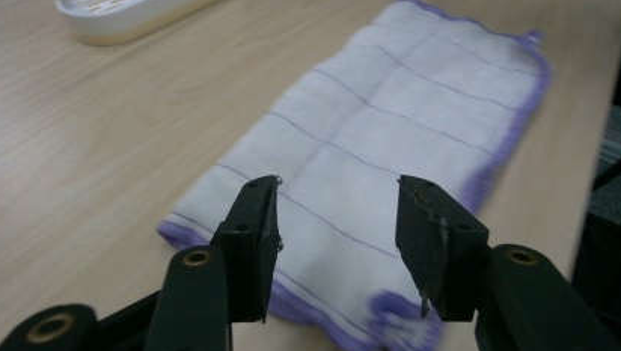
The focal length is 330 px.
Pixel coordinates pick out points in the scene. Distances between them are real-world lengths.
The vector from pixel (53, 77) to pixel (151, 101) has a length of 8 centimetres.
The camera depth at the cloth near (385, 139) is 21 centimetres.
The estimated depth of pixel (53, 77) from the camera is 24 centimetres.
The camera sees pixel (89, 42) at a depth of 26 centimetres.
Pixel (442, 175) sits 19 centimetres from the camera.
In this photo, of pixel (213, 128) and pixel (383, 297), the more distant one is pixel (213, 128).
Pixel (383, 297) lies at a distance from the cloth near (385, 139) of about 10 centimetres.
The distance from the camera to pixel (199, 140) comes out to 20 centimetres.
